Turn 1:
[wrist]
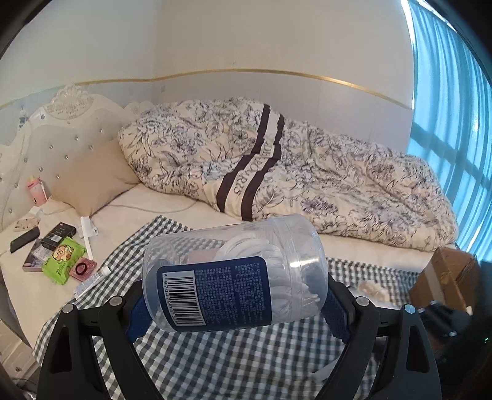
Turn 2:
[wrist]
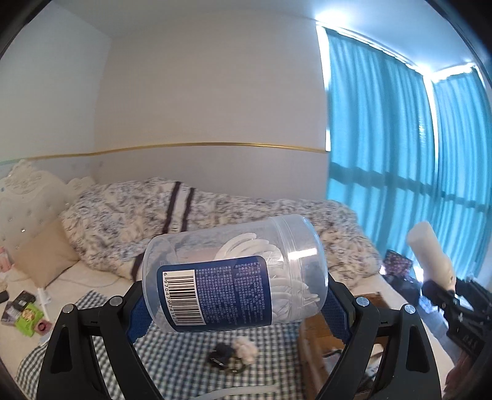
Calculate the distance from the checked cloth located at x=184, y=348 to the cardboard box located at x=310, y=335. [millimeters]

327 mm

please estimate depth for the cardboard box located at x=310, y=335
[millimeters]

298 mm

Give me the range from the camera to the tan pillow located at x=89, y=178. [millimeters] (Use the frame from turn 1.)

572 mm

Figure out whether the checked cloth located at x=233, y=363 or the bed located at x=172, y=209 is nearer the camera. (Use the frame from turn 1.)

The checked cloth

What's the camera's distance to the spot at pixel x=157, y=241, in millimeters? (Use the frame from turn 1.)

95 mm

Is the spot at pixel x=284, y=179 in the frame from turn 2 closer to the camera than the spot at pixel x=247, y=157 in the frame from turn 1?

Nope

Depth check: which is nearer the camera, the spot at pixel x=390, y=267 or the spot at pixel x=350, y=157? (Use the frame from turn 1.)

The spot at pixel x=390, y=267

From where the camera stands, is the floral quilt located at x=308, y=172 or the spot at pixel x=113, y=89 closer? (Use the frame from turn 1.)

The floral quilt located at x=308, y=172

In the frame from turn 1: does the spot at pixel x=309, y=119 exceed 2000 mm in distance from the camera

Nope

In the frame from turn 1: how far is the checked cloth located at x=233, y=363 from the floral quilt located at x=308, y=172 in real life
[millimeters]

708 mm

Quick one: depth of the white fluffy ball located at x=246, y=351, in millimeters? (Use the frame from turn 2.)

358 mm

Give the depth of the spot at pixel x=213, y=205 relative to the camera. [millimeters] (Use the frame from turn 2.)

1081 mm

